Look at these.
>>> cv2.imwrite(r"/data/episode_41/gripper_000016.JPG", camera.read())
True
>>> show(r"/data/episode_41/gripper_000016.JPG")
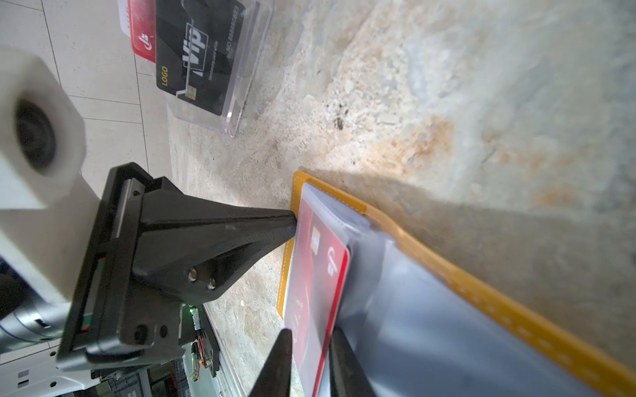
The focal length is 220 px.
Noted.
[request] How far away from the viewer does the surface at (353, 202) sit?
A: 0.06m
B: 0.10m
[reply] B: 0.10m
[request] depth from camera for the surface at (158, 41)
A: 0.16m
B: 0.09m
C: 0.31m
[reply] A: 0.16m
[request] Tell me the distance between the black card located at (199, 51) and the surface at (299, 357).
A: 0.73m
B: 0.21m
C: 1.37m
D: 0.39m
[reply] B: 0.21m
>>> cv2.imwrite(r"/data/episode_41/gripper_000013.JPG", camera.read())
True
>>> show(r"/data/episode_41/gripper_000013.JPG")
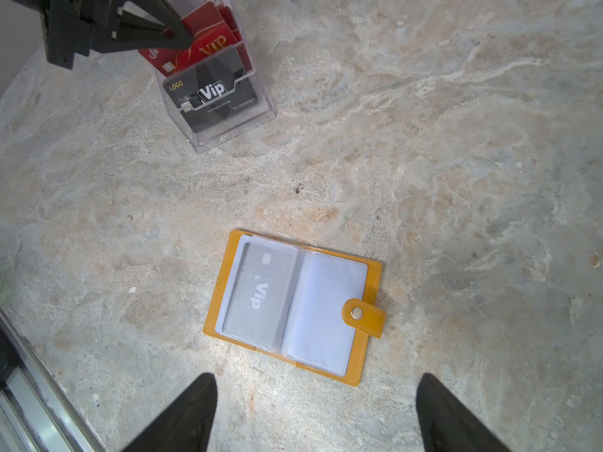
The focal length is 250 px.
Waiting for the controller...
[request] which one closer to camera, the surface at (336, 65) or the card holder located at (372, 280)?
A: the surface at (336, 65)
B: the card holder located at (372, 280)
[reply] B: the card holder located at (372, 280)
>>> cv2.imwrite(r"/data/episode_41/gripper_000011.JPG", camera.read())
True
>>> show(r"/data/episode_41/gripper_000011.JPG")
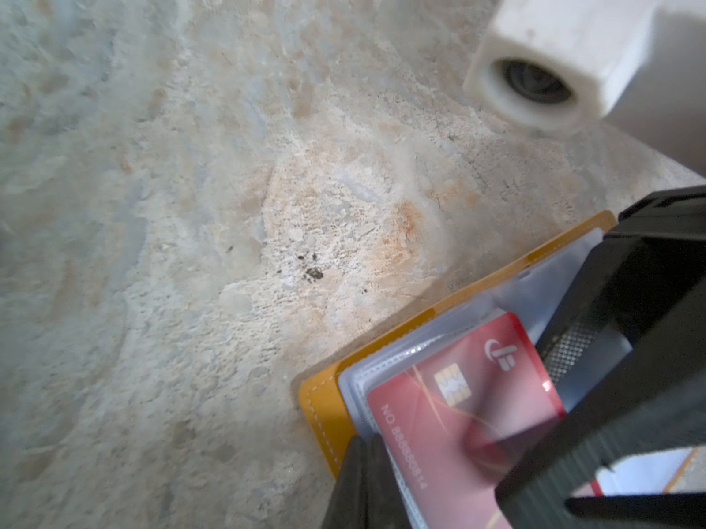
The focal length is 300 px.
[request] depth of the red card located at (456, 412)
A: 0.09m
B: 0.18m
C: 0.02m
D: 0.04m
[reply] A: 0.09m
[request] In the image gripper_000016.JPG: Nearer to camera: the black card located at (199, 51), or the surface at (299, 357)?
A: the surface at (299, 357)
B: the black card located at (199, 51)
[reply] A: the surface at (299, 357)
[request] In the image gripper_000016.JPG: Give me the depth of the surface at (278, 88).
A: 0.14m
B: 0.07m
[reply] A: 0.14m
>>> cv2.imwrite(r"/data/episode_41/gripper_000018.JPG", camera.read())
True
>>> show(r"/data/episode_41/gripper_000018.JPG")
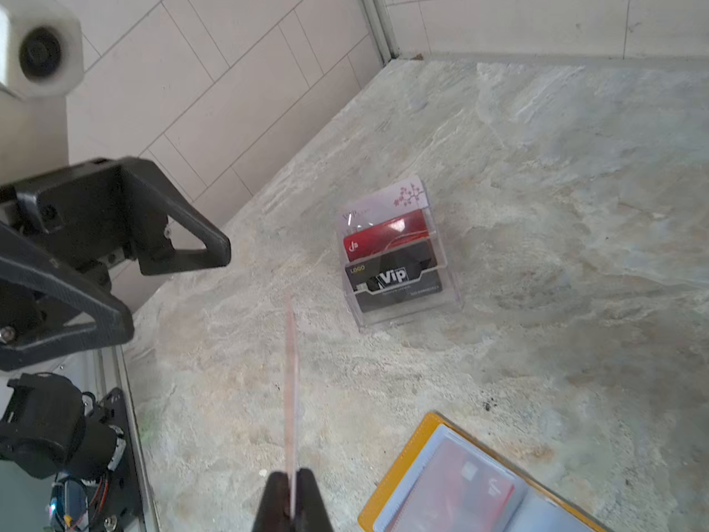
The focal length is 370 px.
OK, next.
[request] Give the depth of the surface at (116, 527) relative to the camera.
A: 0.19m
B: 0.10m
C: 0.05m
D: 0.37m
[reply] D: 0.37m
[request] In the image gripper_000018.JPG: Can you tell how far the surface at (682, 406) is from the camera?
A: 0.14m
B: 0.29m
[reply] B: 0.29m
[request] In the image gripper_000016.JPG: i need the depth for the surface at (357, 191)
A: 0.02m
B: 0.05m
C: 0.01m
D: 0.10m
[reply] D: 0.10m
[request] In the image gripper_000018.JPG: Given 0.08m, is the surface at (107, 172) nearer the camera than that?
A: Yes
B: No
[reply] B: No
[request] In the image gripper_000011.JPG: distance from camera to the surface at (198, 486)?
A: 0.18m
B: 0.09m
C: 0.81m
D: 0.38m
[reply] B: 0.09m
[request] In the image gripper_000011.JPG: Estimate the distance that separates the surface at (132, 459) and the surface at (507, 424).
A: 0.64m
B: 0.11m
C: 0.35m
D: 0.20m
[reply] B: 0.11m
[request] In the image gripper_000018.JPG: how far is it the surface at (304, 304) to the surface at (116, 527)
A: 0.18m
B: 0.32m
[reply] B: 0.32m
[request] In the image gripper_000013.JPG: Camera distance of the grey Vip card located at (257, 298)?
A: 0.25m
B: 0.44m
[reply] A: 0.25m
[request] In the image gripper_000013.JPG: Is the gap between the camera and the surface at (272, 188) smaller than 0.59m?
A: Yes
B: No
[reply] A: Yes
